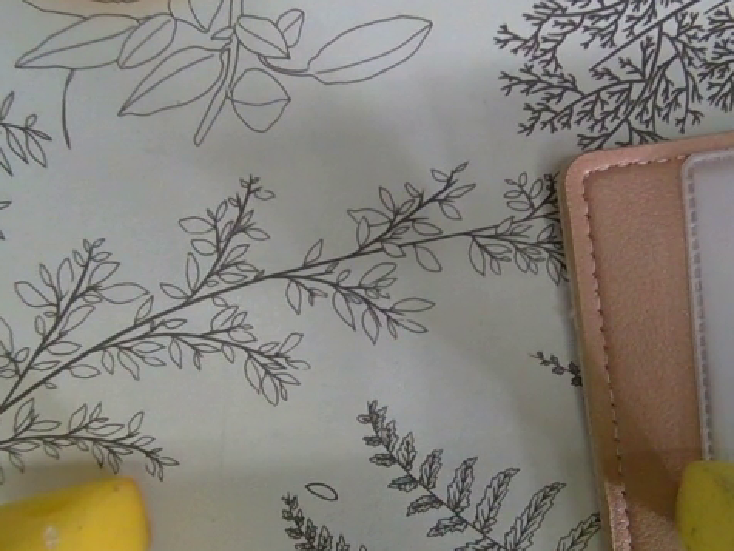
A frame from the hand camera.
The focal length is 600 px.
To be aimed dead at the salmon-brown folding card holder at <725, 253>, I should move in my camera view up.
Measured left/right from the fingertips, the salmon-brown folding card holder at <725, 253> sits 52 mm right.
The salmon-brown folding card holder at <725, 253> sits 97 mm from the camera.
